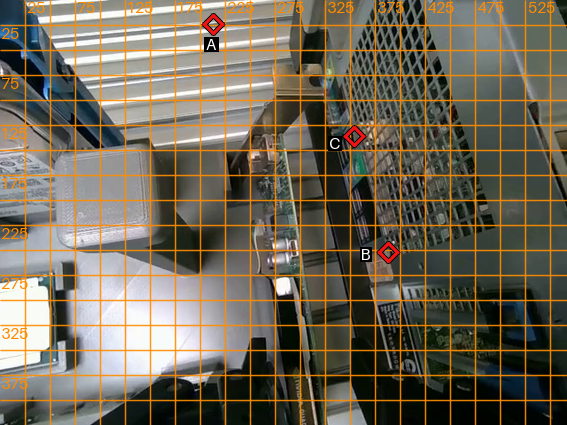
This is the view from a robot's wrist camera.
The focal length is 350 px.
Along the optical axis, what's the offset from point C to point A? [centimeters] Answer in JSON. {"result_cm": 7.4}
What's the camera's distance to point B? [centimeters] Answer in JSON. {"result_cm": 19.4}
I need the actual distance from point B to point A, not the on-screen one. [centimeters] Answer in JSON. {"result_cm": 23.2}
